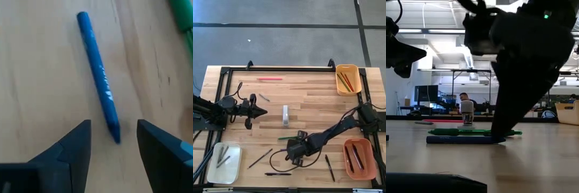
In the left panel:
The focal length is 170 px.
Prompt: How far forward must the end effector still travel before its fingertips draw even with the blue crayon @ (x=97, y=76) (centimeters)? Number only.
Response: 1.6

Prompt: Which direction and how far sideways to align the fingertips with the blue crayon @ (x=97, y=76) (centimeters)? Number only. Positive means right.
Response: -1.2

